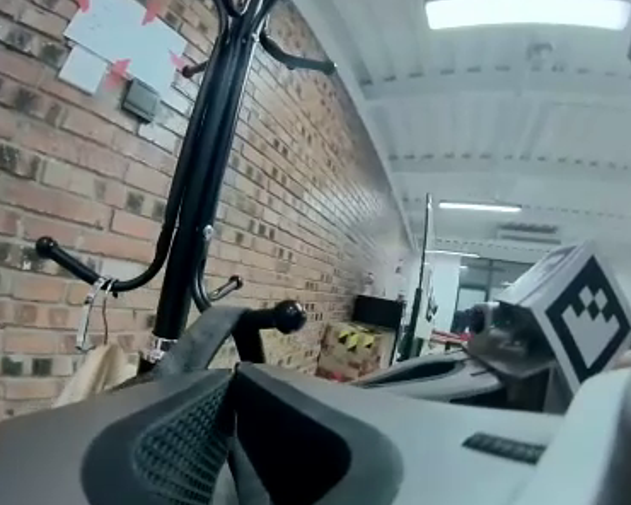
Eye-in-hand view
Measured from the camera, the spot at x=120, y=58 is 38.4 cm away.
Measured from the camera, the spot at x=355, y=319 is 230.5 cm away.
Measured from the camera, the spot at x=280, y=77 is 97.9 cm away.
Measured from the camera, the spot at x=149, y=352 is 19.9 cm away.
